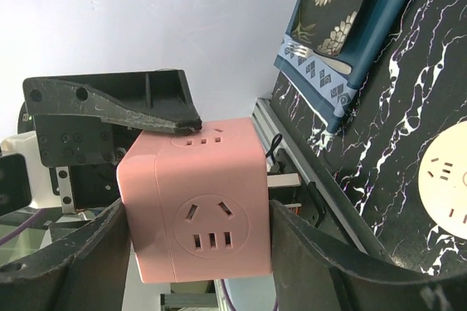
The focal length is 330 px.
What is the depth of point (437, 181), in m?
0.294
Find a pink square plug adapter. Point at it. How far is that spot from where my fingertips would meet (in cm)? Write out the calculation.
Where the fingertips would meet: at (200, 201), depth ≈ 14.9 cm
Pink square plug adapter: at (195, 189), depth ≈ 12.7 cm
Forward = object depth − fingertip depth = 12.7 − 14.9 = -2.2 cm
Right of the fingertips ≈ -0.2 cm
Down from the fingertips ≈ -0.8 cm
Straight-line distance = √(forward² + right² + down²) = √((-2.2)² + (-0.2)² + (-0.8)²) = 2.3 cm
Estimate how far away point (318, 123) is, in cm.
55.0
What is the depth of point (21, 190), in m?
0.234
